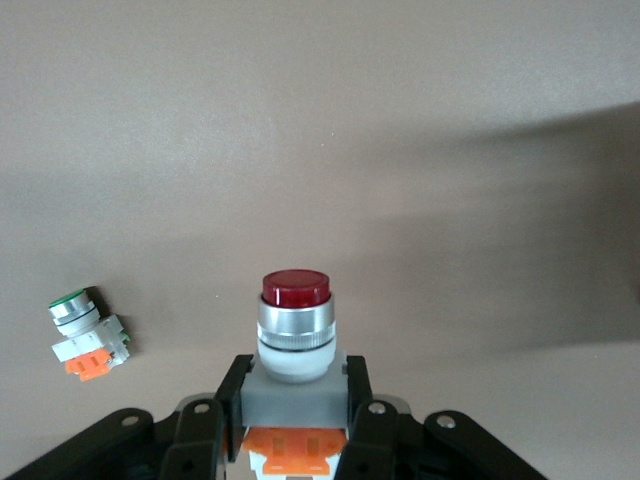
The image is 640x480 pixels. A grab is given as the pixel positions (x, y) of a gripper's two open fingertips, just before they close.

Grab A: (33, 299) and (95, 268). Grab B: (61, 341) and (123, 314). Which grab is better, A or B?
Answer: B

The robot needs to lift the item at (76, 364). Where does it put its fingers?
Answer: [[47, 346], [140, 312]]

